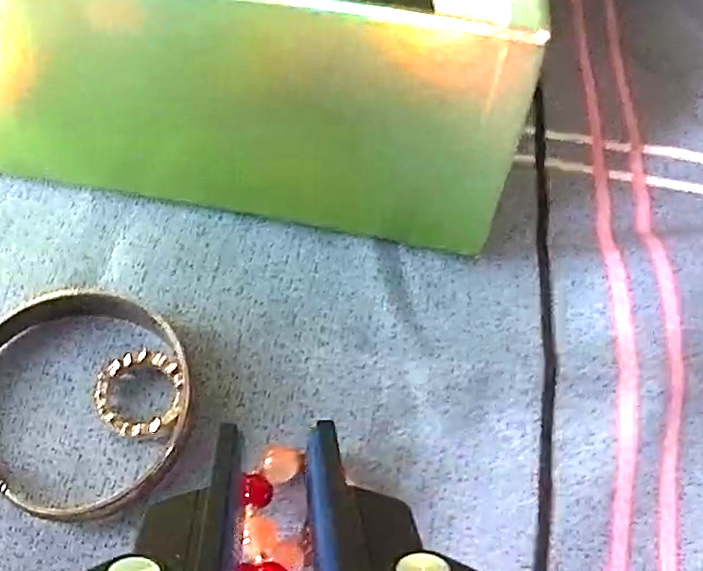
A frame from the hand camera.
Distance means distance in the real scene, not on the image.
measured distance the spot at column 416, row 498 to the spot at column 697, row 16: 24.2 centimeters
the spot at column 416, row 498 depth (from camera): 14.5 centimeters
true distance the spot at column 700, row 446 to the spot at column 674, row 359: 2.4 centimeters
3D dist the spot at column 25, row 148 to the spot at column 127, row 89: 4.9 centimeters
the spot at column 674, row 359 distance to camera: 16.2 centimeters
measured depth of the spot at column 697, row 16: 25.2 centimeters
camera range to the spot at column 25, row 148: 17.7 centimeters
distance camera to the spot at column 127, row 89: 15.1 centimeters
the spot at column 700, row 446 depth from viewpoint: 15.2 centimeters
